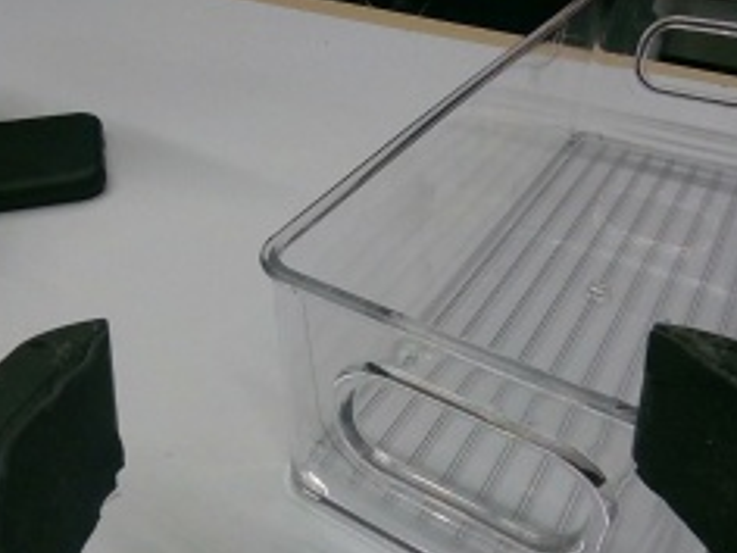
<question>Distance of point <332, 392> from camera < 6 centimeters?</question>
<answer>No</answer>
